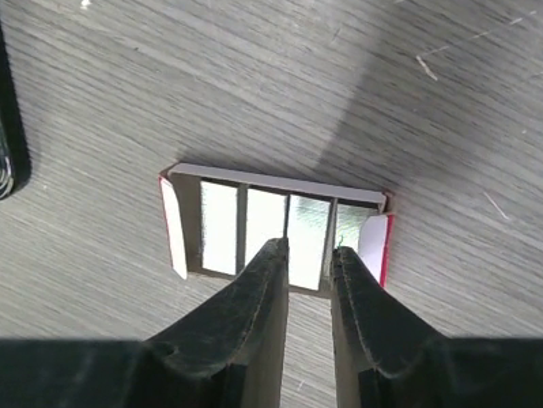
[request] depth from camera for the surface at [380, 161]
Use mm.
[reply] 153 mm from the camera.
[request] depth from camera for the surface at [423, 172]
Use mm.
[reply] 151 mm from the camera.
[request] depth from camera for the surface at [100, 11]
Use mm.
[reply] 152 mm from the camera.
